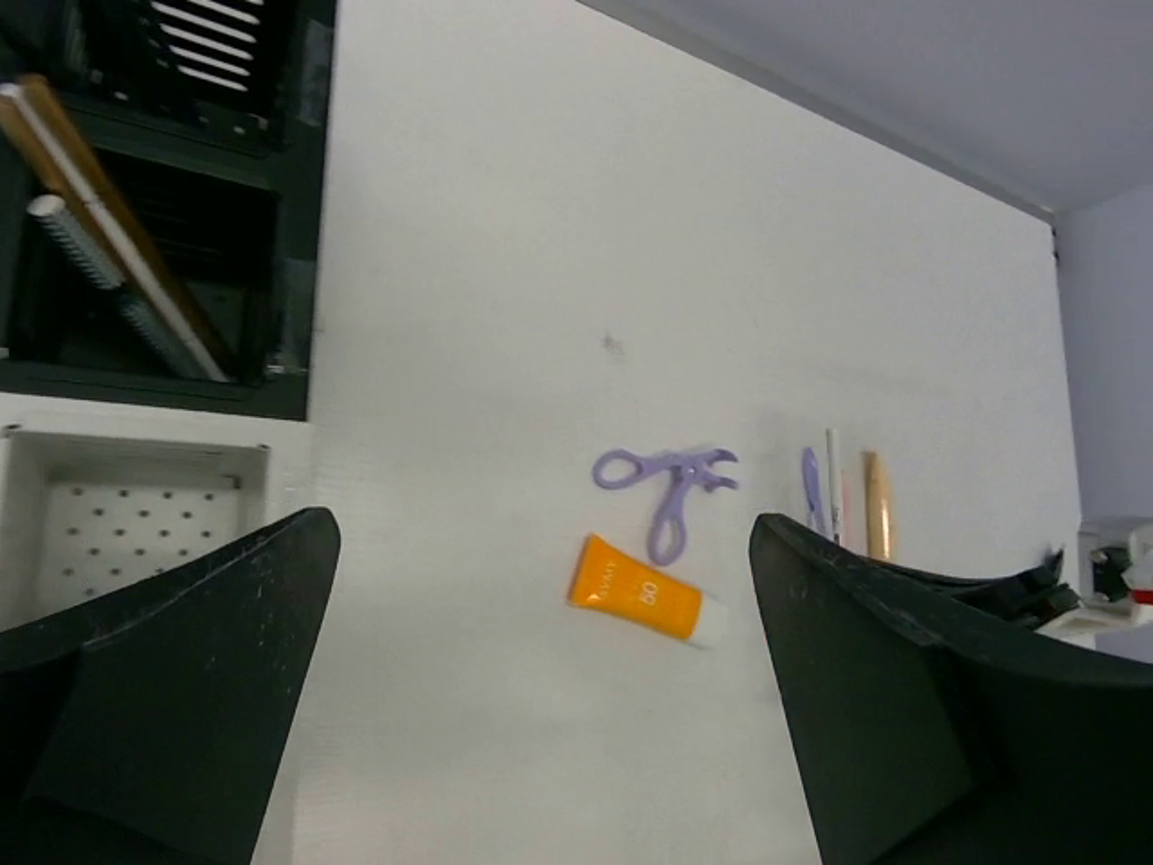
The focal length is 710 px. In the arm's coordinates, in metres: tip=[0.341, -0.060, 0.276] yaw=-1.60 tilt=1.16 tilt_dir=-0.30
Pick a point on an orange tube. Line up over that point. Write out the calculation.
Orange tube: at (615, 584)
Spot straight below the gripper: (304, 562)
Gap right in the image ≈ 0.183 m
Gap up in the image ≈ -0.010 m
Image right, in the arm's axes = (cos(yaw), sin(yaw)) = (cos(-1.60), sin(-1.60)) = (-0.029, -1.000)
Image up, in the arm's axes = (-sin(yaw), cos(yaw)) = (1.000, -0.029)
Move = gap right × image right + gap up × image up = 0.183 × (-0.029, -1.000) + (-0.010) × (1.000, -0.029) = (-0.015, -0.183) m
New position = tip + move = (0.341, -0.060) + (-0.015, -0.183) = (0.326, -0.243) m
Distance to move = √((-0.015)² + (-0.183)²) = 0.184 m
Lined up already (within 0.02 m)? 0.184 ≥ 0.02, so no
